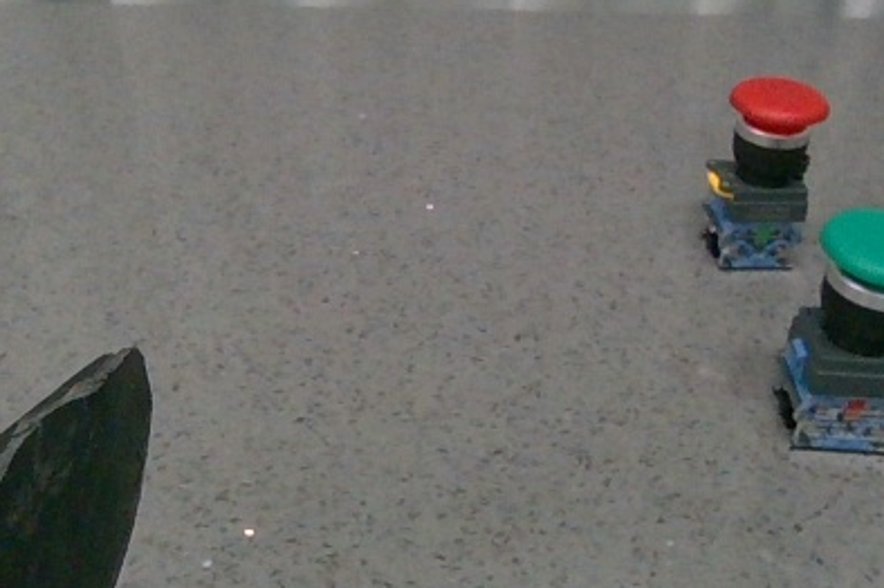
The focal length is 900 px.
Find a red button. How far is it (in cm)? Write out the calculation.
Position in the image: (777, 106)
Opposite edges: (734, 105), (829, 105)
Span in pixels = 829 - 734 = 95 px
Actual span ~ 3.6 cm
Distance = focal length * actual span / span in pixels = 900 * 3.6 / 95 = 34.1 cm
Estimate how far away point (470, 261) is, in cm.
38.9
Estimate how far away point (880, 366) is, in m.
0.273
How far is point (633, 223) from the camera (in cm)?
41.7
